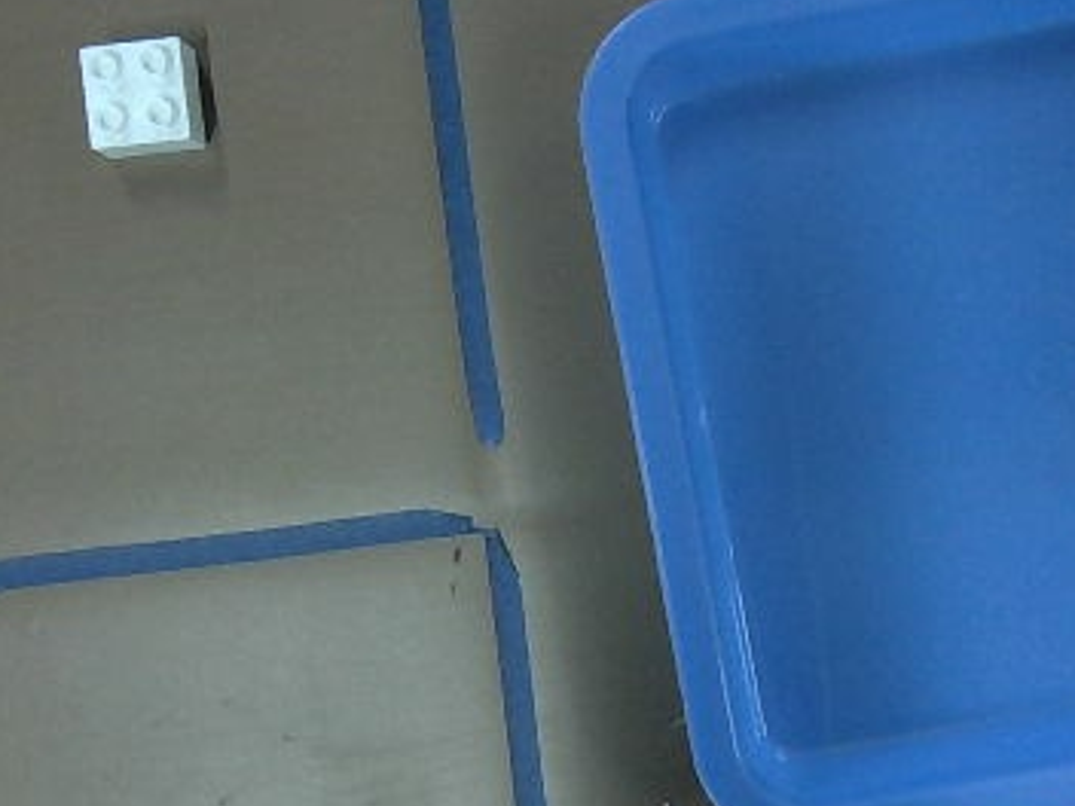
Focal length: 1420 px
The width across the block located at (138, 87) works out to 3 centimetres.
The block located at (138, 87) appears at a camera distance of 44 centimetres.
